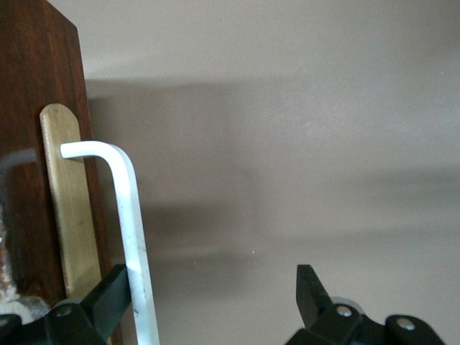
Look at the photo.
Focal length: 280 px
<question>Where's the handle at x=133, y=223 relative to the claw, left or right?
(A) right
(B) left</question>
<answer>(B)</answer>
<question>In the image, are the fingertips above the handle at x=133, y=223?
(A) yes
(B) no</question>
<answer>(B)</answer>
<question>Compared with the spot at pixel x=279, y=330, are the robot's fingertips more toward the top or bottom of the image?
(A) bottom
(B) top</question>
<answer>(B)</answer>
